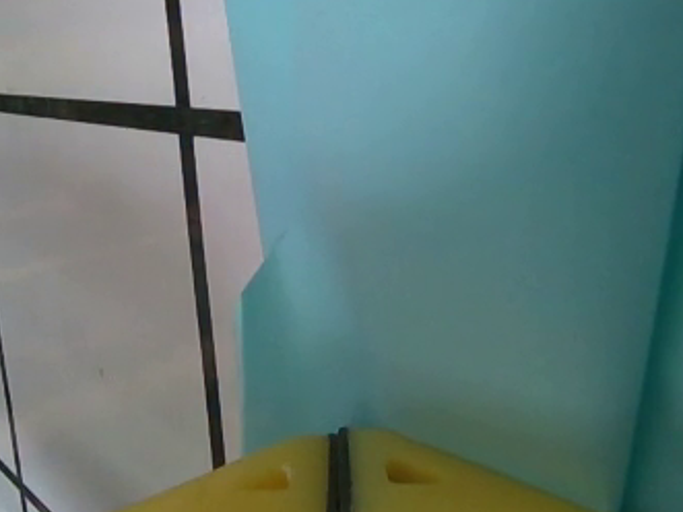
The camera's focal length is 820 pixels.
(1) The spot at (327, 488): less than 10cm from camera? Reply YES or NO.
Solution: YES.
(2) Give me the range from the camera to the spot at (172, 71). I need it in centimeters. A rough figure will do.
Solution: 11cm.
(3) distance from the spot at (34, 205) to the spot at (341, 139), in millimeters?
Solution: 99mm.
